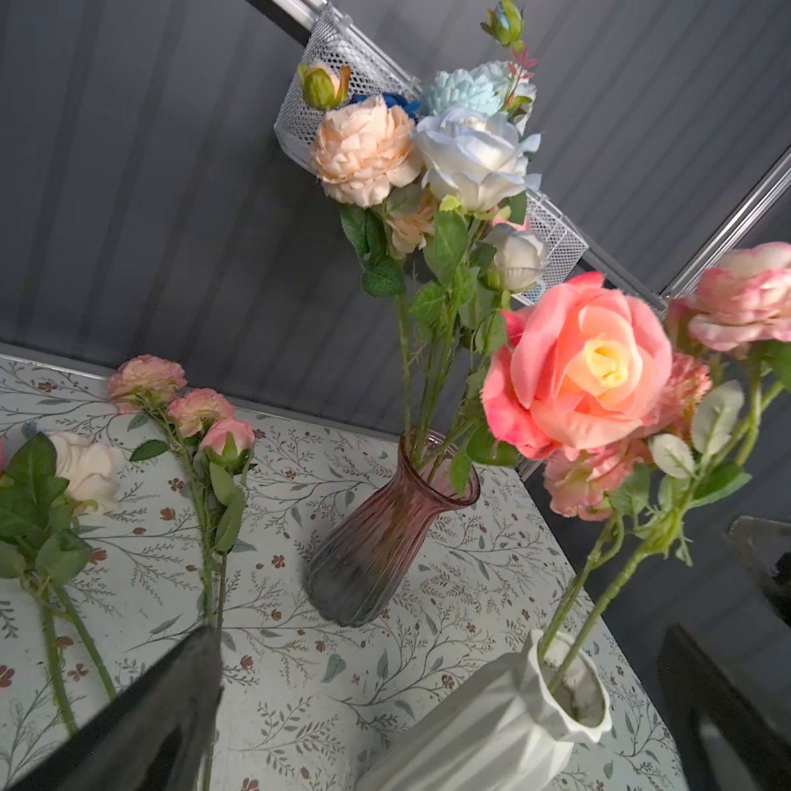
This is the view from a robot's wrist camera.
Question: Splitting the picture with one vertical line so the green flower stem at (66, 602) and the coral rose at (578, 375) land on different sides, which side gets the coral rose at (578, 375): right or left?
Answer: Right

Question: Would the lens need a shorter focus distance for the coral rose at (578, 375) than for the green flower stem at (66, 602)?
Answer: Yes

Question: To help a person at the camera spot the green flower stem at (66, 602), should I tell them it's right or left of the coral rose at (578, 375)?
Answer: Left

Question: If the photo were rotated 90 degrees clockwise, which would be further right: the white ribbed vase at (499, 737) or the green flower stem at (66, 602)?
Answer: The green flower stem

